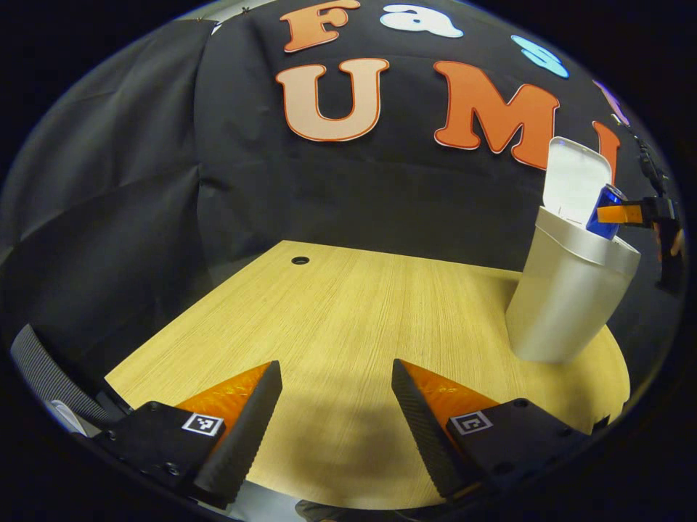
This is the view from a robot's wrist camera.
Camera-to-point at (x=398, y=135) range? In centimeters, please. Leave out the unit.
49.3

Verify: the point at (x=216, y=219) has smaller depth from the camera than the desk at pixel (x=345, y=318). Write 1 for yes and 0 for no.
0

How much distance separates the camera from the point at (x=438, y=170)? In centimeters, please. Leave out the unit.
51.6

The point at (x=463, y=112) or the point at (x=508, y=176), which one's closer?
point at (x=463, y=112)

